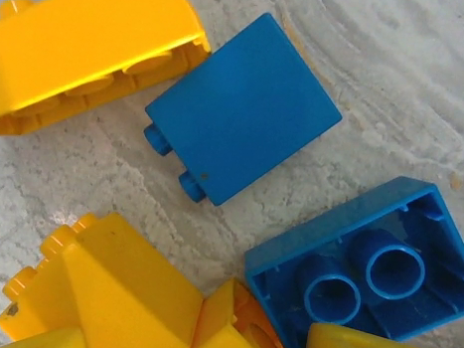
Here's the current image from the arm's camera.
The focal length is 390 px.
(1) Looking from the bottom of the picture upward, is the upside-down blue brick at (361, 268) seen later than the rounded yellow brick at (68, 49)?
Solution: no
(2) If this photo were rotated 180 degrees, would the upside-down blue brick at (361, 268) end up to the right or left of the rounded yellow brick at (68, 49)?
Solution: left
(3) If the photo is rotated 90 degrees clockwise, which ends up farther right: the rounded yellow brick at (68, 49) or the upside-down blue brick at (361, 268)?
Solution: the rounded yellow brick
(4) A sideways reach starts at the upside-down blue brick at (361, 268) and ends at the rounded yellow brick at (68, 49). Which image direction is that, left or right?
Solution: left
